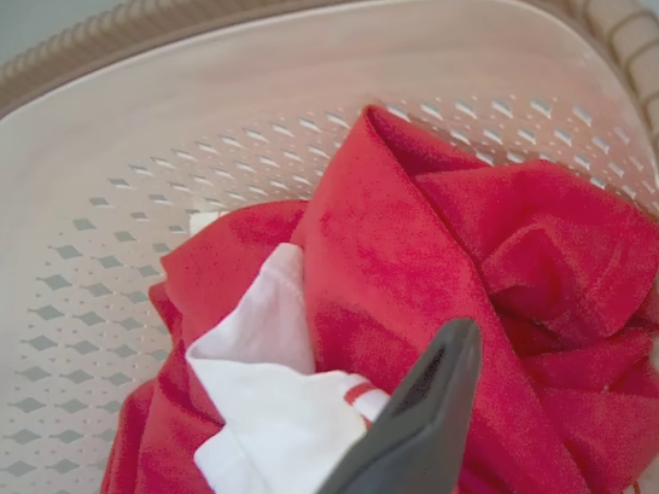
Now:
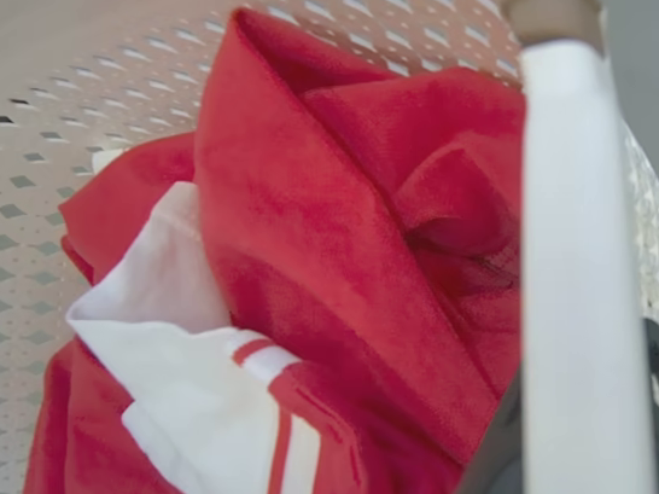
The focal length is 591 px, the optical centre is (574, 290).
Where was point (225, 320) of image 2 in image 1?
[316, 366]
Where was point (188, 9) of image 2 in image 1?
[317, 104]
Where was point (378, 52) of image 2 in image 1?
[471, 145]
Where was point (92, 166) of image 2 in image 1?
[188, 225]
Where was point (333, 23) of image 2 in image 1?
[440, 121]
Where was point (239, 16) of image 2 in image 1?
[369, 112]
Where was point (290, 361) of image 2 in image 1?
[384, 404]
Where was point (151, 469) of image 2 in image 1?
out of view
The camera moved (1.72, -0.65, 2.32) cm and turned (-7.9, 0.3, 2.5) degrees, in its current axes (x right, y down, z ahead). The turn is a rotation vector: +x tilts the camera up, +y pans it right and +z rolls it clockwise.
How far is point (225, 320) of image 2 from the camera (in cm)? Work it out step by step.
Match in image 1: (316, 366)
Lens distortion: small
With the camera's turn undone = (316, 366) rotated by (7.9, -0.3, -2.5) degrees = (317, 295)
Shift in x = 317 - 225 = 92 px
Pixels from centre = 317 - 574 = -257 px
Depth = (focal length * move right - pixels from centre * move ahead) / shift = (591 * 1.72 - (-257) * 2.32) / 92 = (1016.52 - (-596.24)) / 92 = 1612.76 / 92 = 17.5 cm
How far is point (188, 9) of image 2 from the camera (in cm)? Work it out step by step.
Match in image 1: (317, 104)
Lens distortion: too large to triangulate
Depth ~ 15.8 cm
